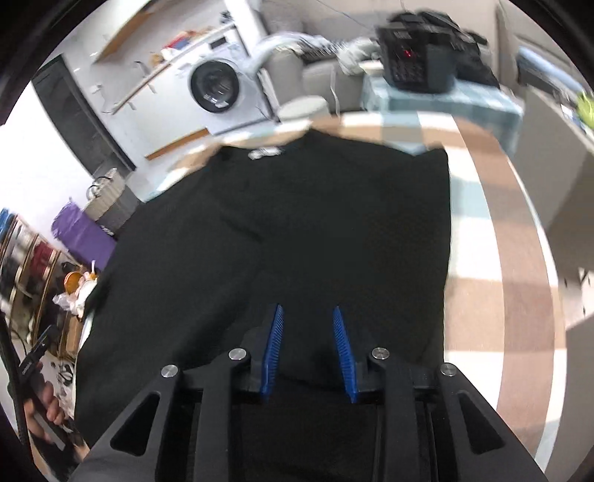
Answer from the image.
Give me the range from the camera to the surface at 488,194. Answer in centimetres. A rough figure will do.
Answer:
20 cm
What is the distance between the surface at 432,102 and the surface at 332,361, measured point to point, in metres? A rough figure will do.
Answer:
0.83 m
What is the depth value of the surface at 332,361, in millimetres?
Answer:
151 mm
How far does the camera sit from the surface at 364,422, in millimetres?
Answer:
123 mm
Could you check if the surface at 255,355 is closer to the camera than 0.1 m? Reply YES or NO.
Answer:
YES
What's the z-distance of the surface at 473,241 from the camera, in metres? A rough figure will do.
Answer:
0.18 m
